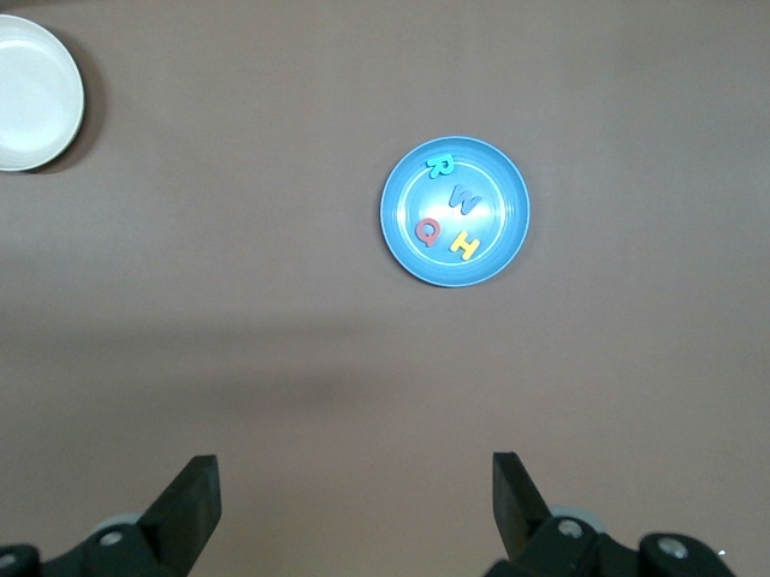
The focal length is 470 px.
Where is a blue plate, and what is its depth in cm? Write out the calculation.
Pixel: (455, 201)
Edge pixels: (454, 136), (454, 286)
Size in pixels = 286 - 136 = 150 px
Actual size ~ 19.8 cm
Distance from the camera = focal length * actual size / size in pixels = 470 * 19.8 / 150 = 62.0 cm
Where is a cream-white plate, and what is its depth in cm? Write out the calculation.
Pixel: (41, 83)
Edge pixels: (42, 27), (42, 165)
Size in pixels = 165 - 27 = 138 px
Actual size ~ 17.9 cm
Distance from the camera = focal length * actual size / size in pixels = 470 * 17.9 / 138 = 61.0 cm
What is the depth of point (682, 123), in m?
0.626
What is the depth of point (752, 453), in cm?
66.0
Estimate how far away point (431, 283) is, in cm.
62.3
